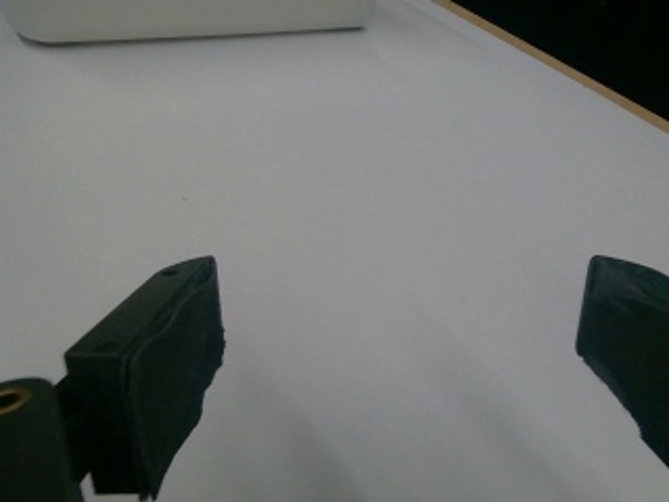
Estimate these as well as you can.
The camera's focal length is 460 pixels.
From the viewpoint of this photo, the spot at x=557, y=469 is 15 centimeters away.
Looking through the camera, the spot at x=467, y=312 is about 19 centimeters away.
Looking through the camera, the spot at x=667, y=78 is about 162 centimeters away.
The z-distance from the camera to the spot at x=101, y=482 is 7 centimeters.
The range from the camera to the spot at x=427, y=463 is 14 centimeters.
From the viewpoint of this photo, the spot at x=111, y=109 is 25 centimeters away.
